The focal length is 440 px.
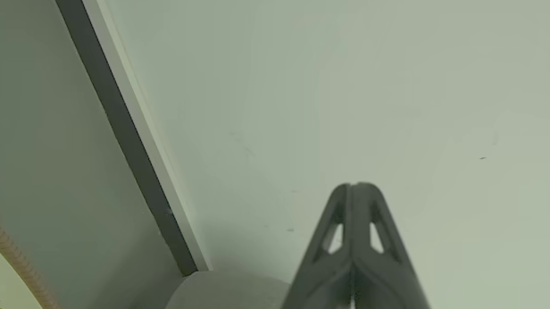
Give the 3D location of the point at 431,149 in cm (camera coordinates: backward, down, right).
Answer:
(-64.3, -0.9, 24.9)

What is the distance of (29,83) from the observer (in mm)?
640

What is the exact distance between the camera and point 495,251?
2.296 feet

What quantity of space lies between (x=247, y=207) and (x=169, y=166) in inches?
6.07

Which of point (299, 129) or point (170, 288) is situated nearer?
point (299, 129)

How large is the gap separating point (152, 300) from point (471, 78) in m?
0.665

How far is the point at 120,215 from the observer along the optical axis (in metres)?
0.768

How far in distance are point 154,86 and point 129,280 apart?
34.2 centimetres

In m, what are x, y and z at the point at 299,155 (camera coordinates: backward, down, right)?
(-0.710, 0.003, 0.044)

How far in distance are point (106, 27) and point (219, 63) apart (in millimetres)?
168

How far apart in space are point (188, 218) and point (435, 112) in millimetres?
494

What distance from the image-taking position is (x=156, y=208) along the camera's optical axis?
81.1 cm

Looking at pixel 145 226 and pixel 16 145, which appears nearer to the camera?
pixel 16 145

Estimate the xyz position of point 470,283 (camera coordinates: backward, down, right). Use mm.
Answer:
(-747, 248, 375)

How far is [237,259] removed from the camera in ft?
2.828

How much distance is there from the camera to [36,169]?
641 mm

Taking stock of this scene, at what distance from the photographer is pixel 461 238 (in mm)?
706

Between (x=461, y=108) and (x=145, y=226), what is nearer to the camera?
(x=461, y=108)

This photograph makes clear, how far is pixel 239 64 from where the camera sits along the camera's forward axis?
661 mm

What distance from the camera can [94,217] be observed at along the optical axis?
722 mm

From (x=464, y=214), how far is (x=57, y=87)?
0.667 meters
